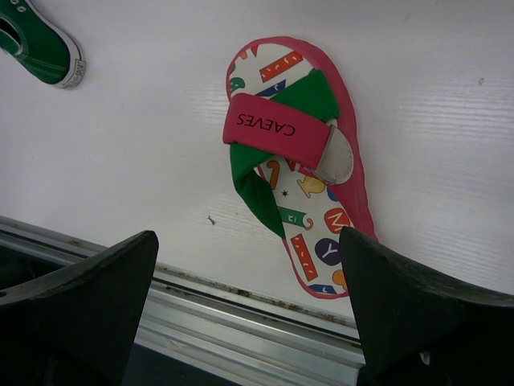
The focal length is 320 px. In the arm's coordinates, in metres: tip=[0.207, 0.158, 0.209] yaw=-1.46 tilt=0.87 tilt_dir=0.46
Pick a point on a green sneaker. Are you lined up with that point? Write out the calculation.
Green sneaker: pixel (50, 55)
Going straight down, the gripper lands at: (315, 204)
Offset right in the image ≈ -0.313 m
Offset up in the image ≈ 0.173 m
Image right, in the arm's axes = (cos(yaw), sin(yaw)) = (cos(-1.46), sin(-1.46)) = (0.111, -0.994)
Image up, in the arm's axes = (-sin(yaw), cos(yaw)) = (0.994, 0.111)
Move = offset right × image right + offset up × image up = -0.313 × (0.111, -0.994) + 0.173 × (0.994, 0.111) = (0.137, 0.330) m
Goal = tip + move = (0.207, 0.158) + (0.137, 0.330) = (0.344, 0.488) m
Distance to move = √(0.137² + 0.330²) = 0.357 m
Lined up (within 0.02 m)? 0.357 ≥ 0.02, so no
